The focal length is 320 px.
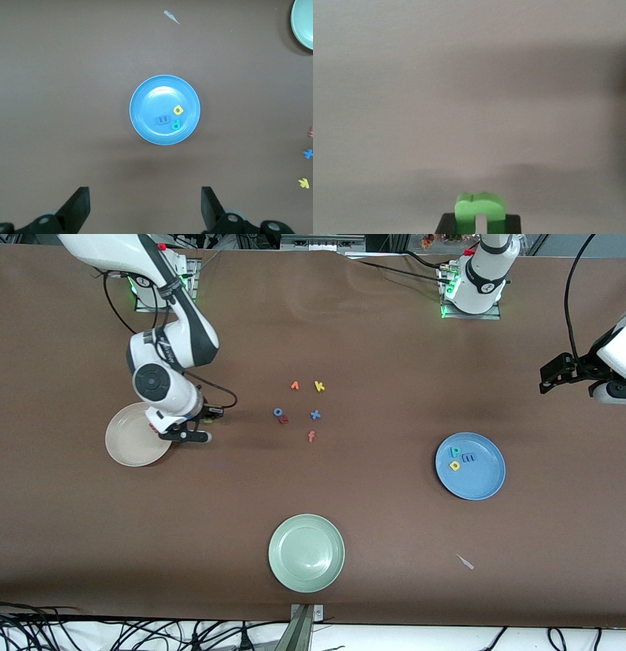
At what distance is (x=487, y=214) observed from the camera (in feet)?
0.484

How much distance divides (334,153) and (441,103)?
78 mm

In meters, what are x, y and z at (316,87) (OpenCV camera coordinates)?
(-0.090, -0.017, 0.200)

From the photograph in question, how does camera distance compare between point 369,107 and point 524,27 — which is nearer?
point 524,27

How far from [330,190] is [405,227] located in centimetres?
5.6

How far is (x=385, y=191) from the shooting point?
0.220m

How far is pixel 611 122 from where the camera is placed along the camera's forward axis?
0.623 ft

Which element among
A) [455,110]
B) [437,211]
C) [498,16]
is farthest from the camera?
[437,211]

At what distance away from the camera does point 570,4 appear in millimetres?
171

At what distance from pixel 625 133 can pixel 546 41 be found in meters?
0.076

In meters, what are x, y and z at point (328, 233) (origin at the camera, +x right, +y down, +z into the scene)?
(-0.098, 0.082, 0.235)

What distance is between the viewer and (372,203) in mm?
224

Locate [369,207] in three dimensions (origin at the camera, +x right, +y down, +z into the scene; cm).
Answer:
(-6.7, 6.1, 22.5)

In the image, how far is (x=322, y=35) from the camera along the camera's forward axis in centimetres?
18.9

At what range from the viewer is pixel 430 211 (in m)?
0.223

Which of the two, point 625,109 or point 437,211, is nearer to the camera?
point 625,109

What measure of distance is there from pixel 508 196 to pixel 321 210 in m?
0.127

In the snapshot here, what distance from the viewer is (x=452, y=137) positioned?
0.667ft

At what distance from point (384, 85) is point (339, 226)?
0.109m

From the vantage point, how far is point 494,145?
7.97 inches

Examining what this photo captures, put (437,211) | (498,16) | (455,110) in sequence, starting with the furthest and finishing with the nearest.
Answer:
(437,211) > (455,110) > (498,16)

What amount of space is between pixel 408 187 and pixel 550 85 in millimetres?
113
